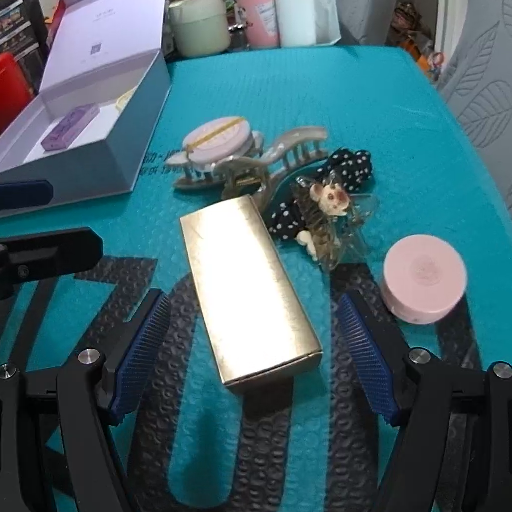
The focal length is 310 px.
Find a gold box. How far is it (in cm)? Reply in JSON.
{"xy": [261, 335], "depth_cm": 12.4}
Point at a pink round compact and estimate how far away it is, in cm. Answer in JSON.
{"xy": [423, 283], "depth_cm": 14.2}
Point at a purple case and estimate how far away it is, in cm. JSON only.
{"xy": [78, 118], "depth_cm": 35.6}
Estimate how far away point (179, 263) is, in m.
0.200
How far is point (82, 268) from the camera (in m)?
0.115
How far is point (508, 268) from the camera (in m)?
0.150
